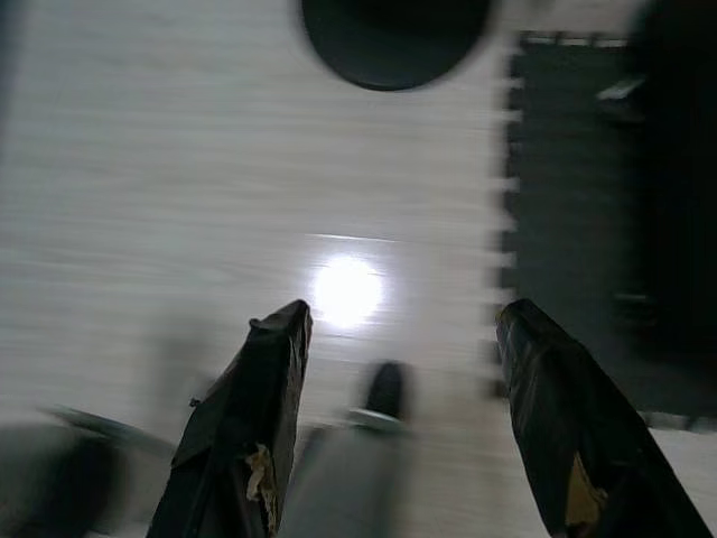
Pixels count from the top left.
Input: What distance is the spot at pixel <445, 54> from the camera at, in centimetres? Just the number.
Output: 75.3
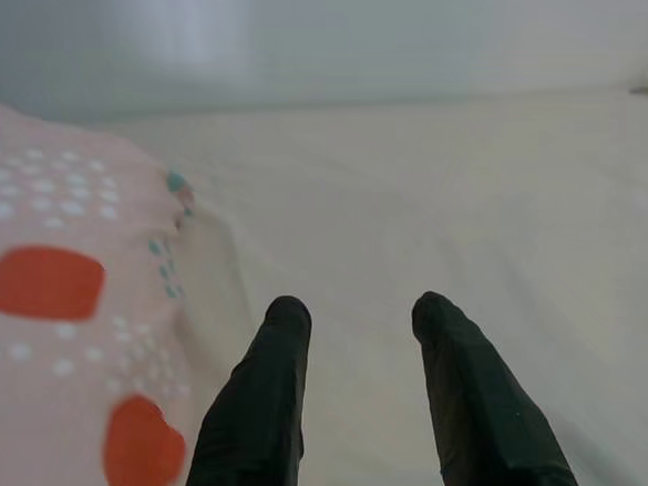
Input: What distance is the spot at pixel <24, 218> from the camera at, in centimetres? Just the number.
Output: 29.2
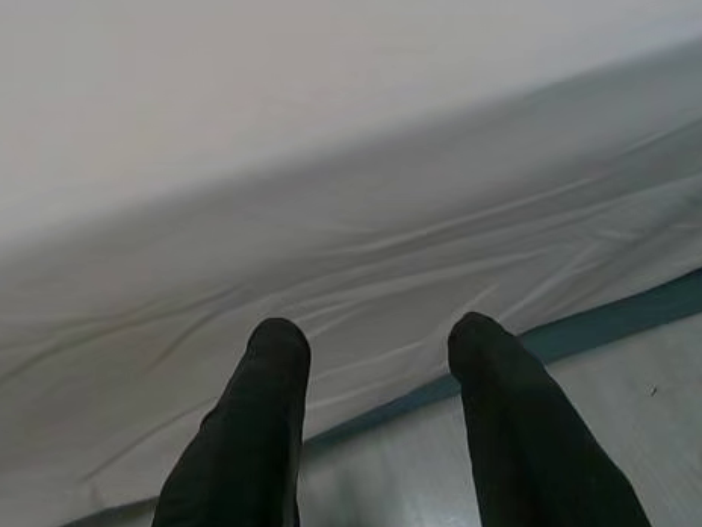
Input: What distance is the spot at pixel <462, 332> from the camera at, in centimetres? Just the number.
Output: 10.0
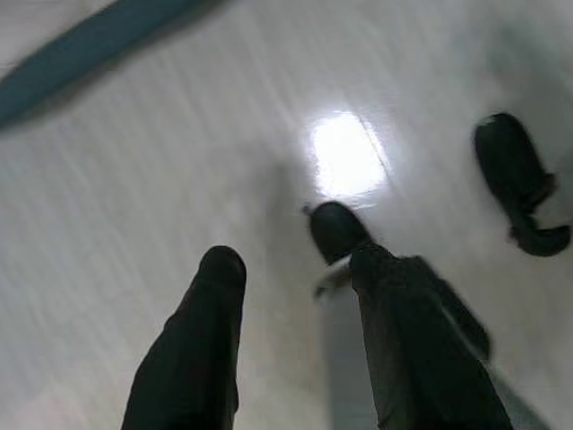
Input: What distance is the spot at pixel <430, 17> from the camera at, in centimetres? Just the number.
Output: 58.9
